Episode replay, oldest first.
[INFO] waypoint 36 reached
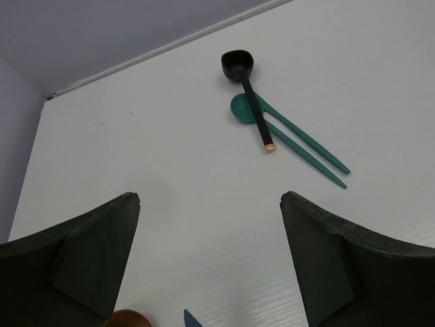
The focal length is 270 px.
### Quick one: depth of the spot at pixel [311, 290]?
Estimated at 10.5 cm.

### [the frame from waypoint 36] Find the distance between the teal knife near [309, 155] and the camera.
28.5 cm or so.

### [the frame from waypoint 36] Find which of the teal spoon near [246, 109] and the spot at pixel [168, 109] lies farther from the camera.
The more distant is the spot at pixel [168, 109].

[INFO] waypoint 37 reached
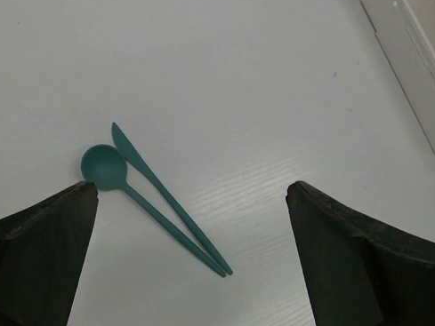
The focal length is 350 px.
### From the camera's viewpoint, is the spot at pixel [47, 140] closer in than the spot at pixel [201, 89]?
Yep.

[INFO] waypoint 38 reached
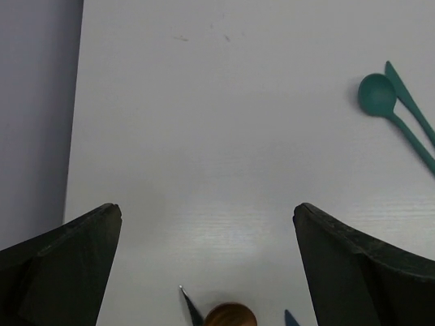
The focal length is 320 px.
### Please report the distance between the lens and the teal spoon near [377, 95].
Maybe 32.8 cm.

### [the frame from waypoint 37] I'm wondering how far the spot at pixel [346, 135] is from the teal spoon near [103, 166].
That's roughly 28.5 cm.

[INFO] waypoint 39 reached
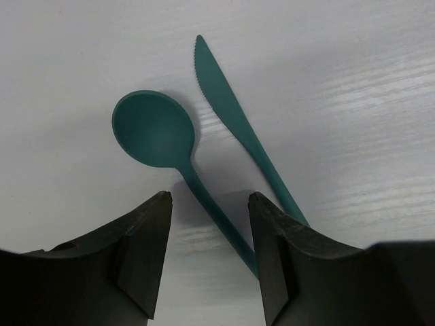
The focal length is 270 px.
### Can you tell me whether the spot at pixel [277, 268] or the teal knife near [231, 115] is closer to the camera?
The spot at pixel [277, 268], by the look of it.

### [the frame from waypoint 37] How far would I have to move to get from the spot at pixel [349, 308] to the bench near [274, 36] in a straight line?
approx 39.5 cm

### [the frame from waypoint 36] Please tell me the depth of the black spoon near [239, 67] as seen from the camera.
Roughly 38.5 cm from the viewpoint.

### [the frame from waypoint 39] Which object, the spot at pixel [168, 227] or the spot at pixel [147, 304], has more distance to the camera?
The spot at pixel [168, 227], by depth.

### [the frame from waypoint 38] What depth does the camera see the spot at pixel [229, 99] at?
It's about 35.4 cm away.

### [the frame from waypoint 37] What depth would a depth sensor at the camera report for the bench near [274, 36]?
It's 43.3 cm away.

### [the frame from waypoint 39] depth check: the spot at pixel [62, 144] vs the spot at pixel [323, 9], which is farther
the spot at pixel [62, 144]

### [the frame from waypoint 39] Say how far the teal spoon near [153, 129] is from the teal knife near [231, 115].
Estimated: 4.3 cm.

